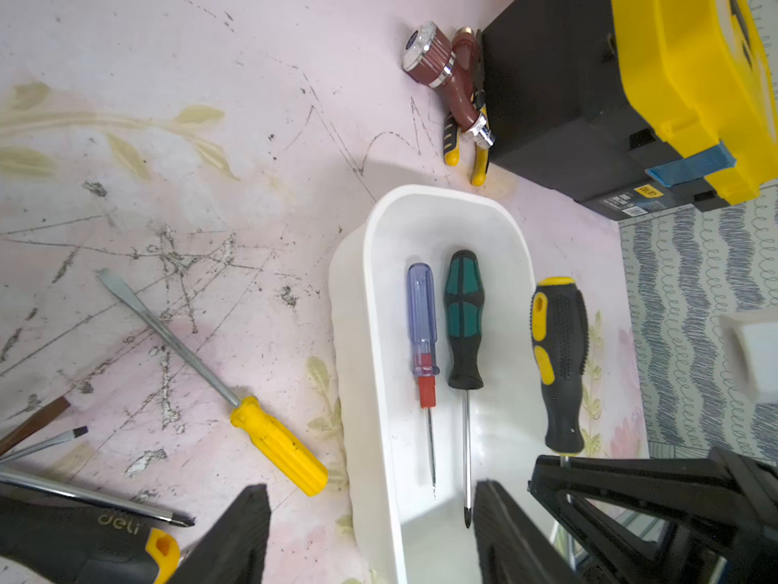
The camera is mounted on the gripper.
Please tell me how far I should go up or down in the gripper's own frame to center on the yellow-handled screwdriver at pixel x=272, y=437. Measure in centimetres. Down: 6.3cm
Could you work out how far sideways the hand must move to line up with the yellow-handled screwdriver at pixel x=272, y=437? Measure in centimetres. Left: 5.6cm
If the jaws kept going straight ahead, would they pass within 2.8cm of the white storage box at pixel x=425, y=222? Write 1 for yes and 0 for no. 0
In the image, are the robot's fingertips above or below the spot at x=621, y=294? Below
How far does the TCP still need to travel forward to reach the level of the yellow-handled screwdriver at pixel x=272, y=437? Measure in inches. 3.2in
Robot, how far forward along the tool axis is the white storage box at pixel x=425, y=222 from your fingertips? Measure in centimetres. 20.4cm
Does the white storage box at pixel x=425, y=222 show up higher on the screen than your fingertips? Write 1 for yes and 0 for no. 1
